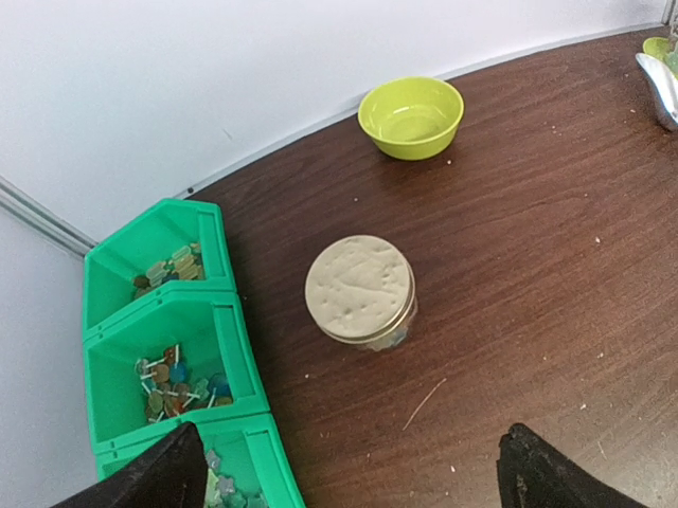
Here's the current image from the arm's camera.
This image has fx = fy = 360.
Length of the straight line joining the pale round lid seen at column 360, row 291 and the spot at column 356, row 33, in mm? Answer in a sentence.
A string stretched from the pale round lid seen at column 360, row 291 to the spot at column 356, row 33 would measure 308 millimeters.
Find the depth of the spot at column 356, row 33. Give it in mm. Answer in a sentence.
The spot at column 356, row 33 appears at a camera distance of 360 millimeters.
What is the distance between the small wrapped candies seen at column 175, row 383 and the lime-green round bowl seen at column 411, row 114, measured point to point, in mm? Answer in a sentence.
The Euclidean distance from the small wrapped candies seen at column 175, row 383 to the lime-green round bowl seen at column 411, row 114 measures 403 millimeters.
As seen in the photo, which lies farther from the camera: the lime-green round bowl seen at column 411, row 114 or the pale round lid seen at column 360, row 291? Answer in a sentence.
Of the lime-green round bowl seen at column 411, row 114 and the pale round lid seen at column 360, row 291, the one sitting further away is the lime-green round bowl.
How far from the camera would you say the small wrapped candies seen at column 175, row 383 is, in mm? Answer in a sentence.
The distance between the lens and the small wrapped candies seen at column 175, row 383 is 334 millimeters.
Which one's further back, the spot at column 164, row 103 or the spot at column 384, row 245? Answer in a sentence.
Of the spot at column 164, row 103 and the spot at column 384, row 245, the more distant from the viewpoint is the spot at column 164, row 103.
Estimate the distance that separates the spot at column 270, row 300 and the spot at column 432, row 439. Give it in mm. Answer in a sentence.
The Euclidean distance from the spot at column 270, row 300 to the spot at column 432, row 439 measures 206 millimeters.
